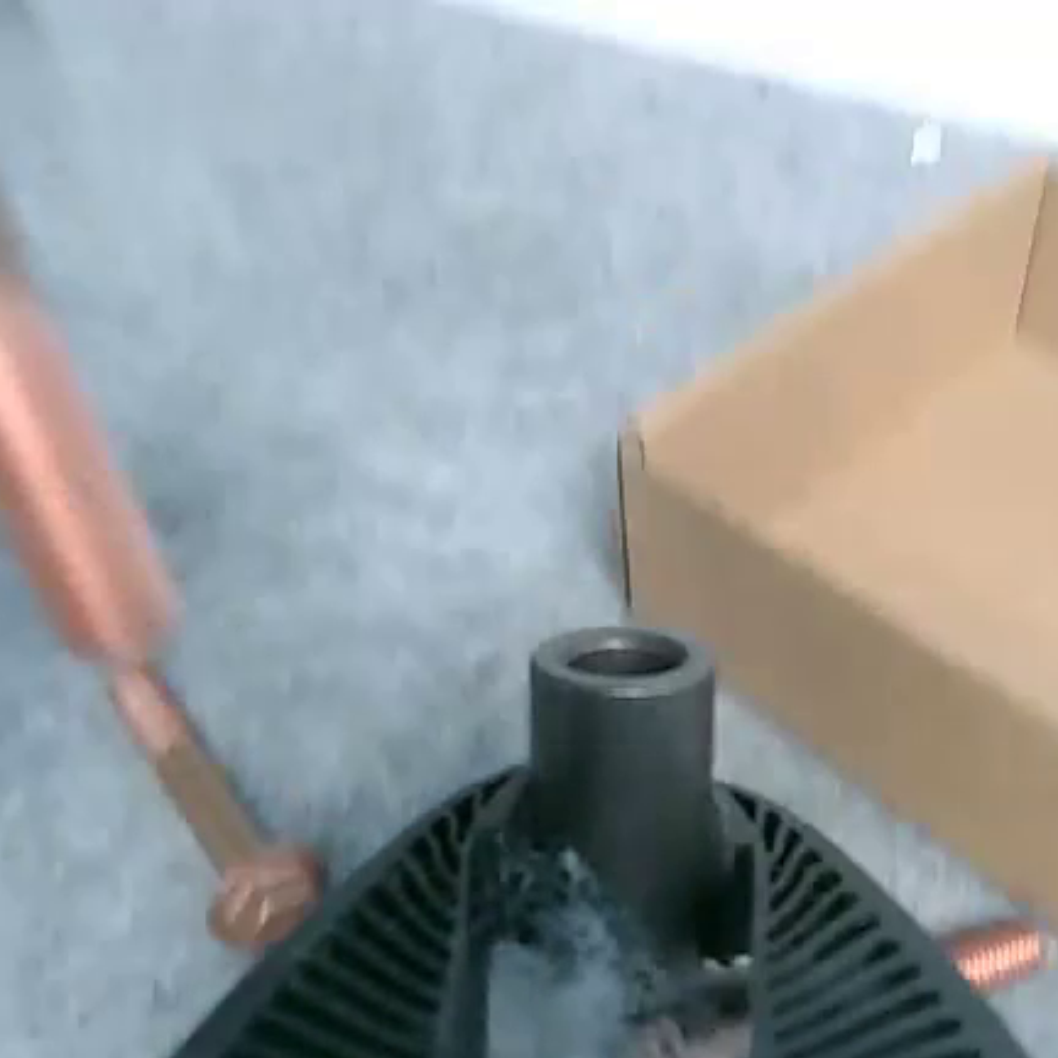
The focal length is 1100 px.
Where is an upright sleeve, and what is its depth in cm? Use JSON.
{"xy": [625, 711], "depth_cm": 10.9}
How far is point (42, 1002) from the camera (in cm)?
18.2
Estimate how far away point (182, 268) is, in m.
0.336
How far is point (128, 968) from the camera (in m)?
0.186
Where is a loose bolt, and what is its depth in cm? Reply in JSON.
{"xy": [243, 868], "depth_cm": 18.5}
